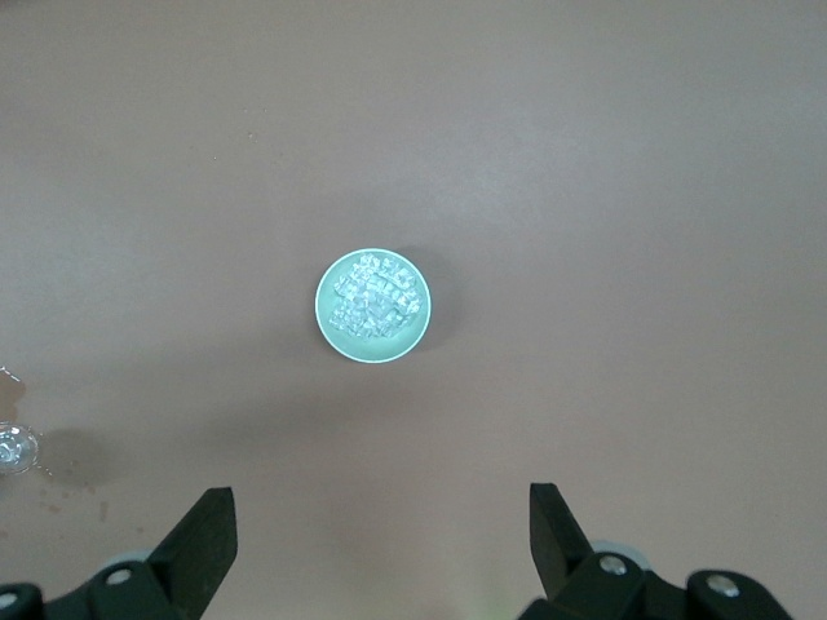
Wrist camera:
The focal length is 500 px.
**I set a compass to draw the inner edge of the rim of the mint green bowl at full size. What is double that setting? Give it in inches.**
4.9 inches

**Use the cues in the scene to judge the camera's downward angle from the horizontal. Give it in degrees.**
82°

